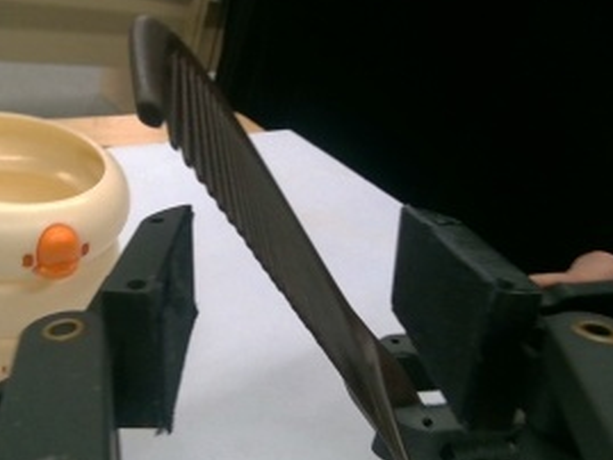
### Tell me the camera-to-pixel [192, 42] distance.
I'd estimate 1.78 metres.

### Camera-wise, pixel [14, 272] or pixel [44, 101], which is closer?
Pixel [14, 272].

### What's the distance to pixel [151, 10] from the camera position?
That's 1.61 metres.

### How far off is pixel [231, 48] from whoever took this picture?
Approximately 1.48 metres.

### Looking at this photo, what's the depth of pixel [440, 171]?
1.23 metres or so.

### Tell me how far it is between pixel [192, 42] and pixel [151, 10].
About 0.20 metres apart.

